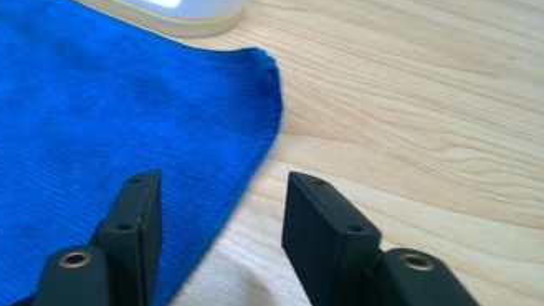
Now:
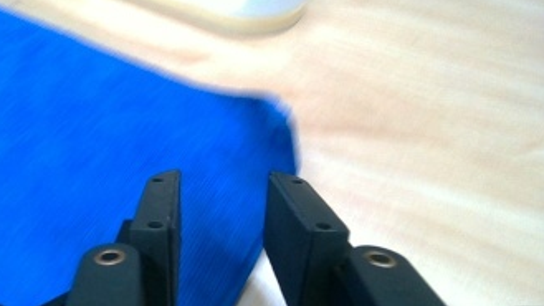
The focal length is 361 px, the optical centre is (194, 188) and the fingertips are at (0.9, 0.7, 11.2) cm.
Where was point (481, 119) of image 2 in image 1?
[404, 123]
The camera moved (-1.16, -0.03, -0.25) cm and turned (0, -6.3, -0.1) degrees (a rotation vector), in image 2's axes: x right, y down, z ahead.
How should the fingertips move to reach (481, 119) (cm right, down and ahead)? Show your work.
In image 1: (404, 123)
Lens distortion: small, but the point shifts too little to triangulate reliably
Depth ≈ 16.2 cm
Right of the camera ≈ 13.1 cm
Down from the camera ≈ -3.1 cm
From the fingertips = (right, down, depth) - fingertips = (13.1, -3.1, 16.2) - (0.9, 0.7, 11.2) = (12.2, -3.8, 5.0) cm
If I closed now, would that point be between the fingertips? no
